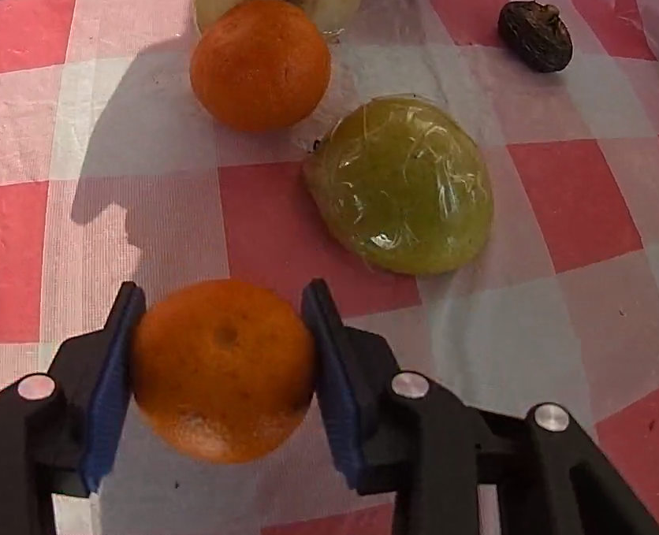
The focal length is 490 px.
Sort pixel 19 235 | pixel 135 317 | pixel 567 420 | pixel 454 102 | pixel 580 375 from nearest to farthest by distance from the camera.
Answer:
pixel 567 420 < pixel 135 317 < pixel 19 235 < pixel 580 375 < pixel 454 102

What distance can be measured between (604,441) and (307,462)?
0.105 meters

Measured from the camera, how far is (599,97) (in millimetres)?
212

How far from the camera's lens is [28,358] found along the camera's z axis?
11.8 centimetres

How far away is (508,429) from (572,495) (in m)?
0.023

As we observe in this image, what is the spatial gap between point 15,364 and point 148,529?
60 mm

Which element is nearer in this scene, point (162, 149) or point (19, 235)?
point (19, 235)

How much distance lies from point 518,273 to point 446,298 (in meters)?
0.031

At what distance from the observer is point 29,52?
0.157m

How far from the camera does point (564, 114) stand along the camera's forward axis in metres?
0.199

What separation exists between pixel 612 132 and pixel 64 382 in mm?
240

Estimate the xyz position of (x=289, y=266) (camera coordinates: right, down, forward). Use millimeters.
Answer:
(-12, 0, 146)

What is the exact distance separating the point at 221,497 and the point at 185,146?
0.365 ft

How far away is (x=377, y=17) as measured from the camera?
19.9 cm

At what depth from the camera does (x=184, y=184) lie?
0.489ft

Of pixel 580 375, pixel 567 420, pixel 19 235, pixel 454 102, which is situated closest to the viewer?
pixel 567 420

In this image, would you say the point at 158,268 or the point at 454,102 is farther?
the point at 454,102

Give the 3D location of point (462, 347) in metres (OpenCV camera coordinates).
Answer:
(0.042, 0.026, 0.147)

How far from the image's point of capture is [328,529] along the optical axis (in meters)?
0.120

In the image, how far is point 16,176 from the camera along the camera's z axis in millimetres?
137

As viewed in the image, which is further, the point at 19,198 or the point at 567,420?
the point at 19,198

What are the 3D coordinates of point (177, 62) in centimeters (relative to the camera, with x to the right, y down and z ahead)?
(-5.7, -7.8, 16.8)

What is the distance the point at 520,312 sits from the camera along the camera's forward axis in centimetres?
15.6
